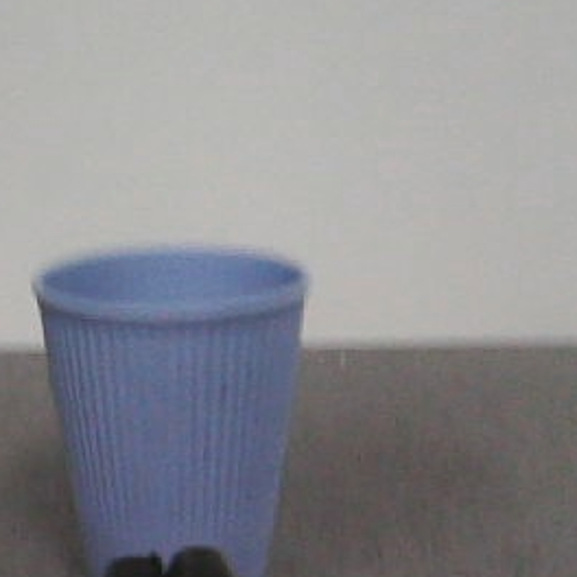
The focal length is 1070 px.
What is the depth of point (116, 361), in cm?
28.3
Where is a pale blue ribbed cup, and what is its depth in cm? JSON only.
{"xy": [171, 342], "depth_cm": 27.2}
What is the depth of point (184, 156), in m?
0.568
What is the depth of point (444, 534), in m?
0.377
